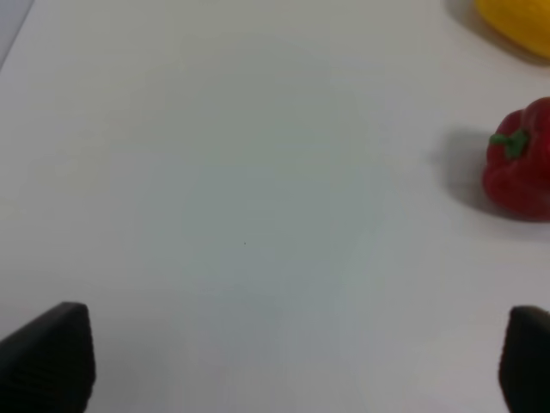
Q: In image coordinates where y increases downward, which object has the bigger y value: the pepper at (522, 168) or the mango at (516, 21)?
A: The pepper
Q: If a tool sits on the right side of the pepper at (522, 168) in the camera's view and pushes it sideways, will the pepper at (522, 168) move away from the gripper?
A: No
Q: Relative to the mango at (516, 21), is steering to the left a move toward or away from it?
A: Away from
